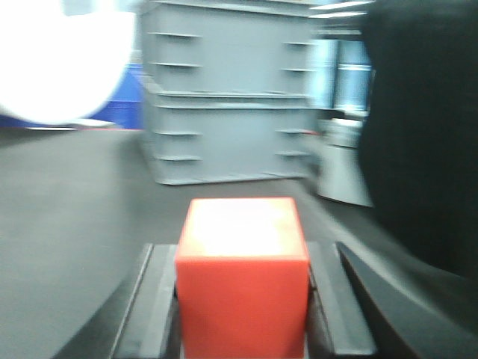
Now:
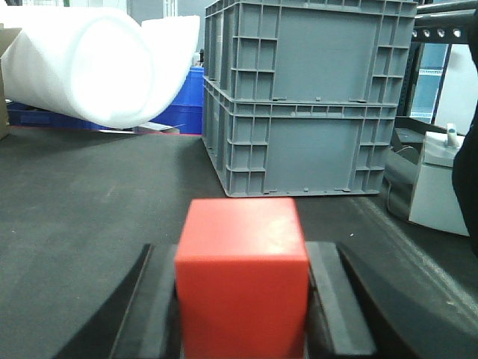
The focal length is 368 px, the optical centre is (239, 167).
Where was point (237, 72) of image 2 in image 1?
[167, 67]
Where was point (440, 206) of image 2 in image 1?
[346, 181]
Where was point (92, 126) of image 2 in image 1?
[26, 123]
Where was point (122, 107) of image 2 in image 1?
[57, 103]
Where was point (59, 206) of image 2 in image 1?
out of view
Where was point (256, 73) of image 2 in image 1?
[184, 67]
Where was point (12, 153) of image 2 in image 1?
out of view
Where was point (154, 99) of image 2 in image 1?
[89, 95]
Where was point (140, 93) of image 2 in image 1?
[74, 89]
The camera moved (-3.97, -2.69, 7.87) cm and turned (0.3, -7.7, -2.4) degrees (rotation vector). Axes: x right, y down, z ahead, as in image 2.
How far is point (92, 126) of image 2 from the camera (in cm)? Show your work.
In image 1: (26, 123)
Lens distortion: small
Corrected for the turn = (26, 123) rotated by (-0.3, 7.7, 2.4) degrees = (90, 120)
Shift in y = 120 - 126 = -6 px, too small to triangulate
Depth by eye ~ 140.9 cm
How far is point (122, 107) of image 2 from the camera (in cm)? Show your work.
In image 1: (57, 103)
Lens distortion: small
Corrected for the turn = (57, 103) rotated by (-0.3, 7.7, 2.4) degrees = (118, 102)
Shift in y = 102 - 107 = -5 px, too small to triangulate
Depth by eye ~ 122.1 cm
